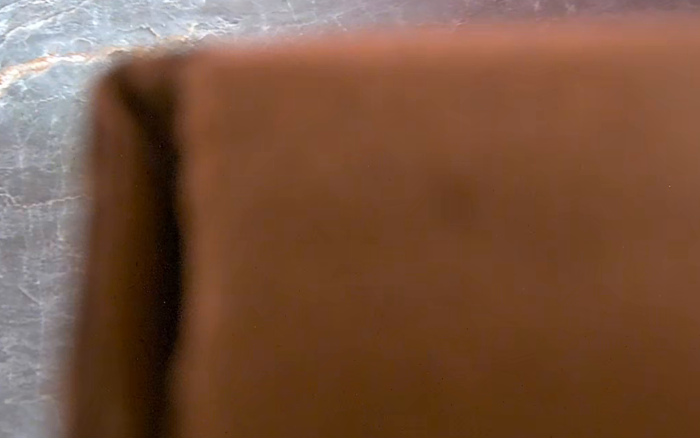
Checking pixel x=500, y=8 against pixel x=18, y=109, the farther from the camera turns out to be pixel x=500, y=8.
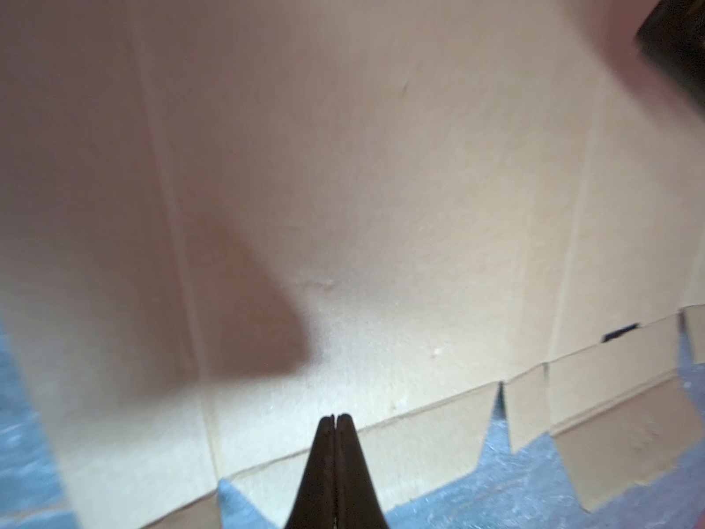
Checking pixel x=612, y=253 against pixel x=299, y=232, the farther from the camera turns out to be pixel x=612, y=253.
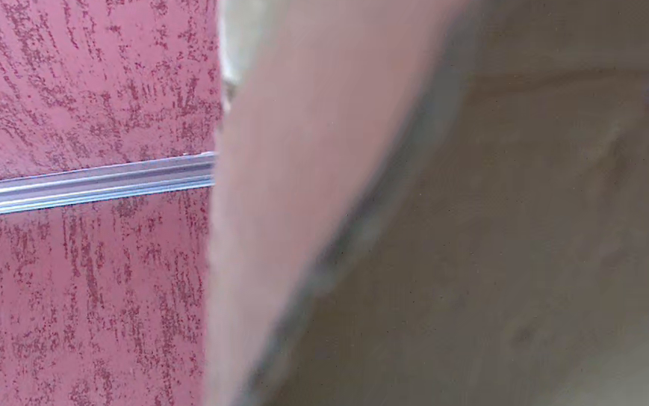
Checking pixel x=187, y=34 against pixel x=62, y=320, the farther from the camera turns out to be pixel x=62, y=320.
